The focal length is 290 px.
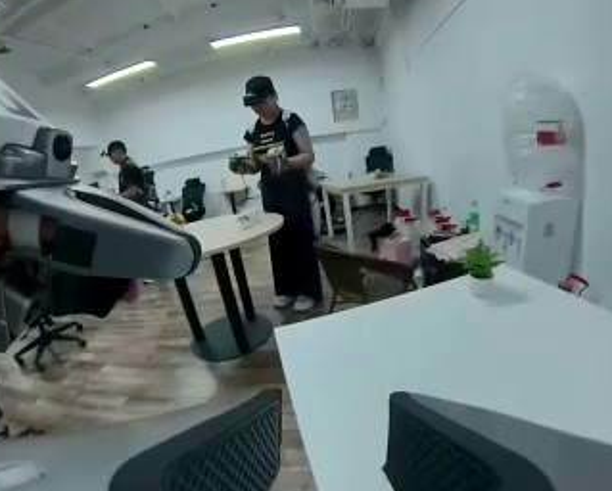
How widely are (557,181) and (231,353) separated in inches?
76.93

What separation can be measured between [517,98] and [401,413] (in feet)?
4.515

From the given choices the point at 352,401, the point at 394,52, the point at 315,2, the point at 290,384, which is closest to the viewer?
the point at 352,401

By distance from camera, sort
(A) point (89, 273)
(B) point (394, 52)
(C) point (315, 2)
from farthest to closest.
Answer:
1. (B) point (394, 52)
2. (C) point (315, 2)
3. (A) point (89, 273)

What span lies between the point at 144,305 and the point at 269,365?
5.912 ft

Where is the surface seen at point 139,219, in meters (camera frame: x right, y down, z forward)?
(-0.113, -0.018, 0.185)

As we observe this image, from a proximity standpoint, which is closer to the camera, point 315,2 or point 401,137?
point 315,2

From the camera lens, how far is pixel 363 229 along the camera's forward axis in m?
3.878

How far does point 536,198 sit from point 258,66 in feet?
16.390

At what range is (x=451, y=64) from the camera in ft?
6.341

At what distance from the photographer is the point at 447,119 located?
2220 mm

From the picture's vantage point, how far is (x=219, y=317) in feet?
7.571

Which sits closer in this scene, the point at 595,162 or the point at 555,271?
the point at 595,162

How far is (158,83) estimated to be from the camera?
4862 millimetres

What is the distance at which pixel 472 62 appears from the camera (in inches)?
63.36

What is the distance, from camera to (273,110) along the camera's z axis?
173.6 cm

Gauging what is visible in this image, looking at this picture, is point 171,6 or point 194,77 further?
point 194,77

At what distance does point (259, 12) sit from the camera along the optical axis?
3514 mm

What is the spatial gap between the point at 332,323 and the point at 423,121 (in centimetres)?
301.2

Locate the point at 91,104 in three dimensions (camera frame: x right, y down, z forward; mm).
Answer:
(-4478, -2895, 5065)

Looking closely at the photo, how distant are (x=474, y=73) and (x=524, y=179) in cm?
107.9

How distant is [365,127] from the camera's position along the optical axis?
481.9 centimetres

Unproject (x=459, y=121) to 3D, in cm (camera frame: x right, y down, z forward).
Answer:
(119.0, -99.5, 201.0)
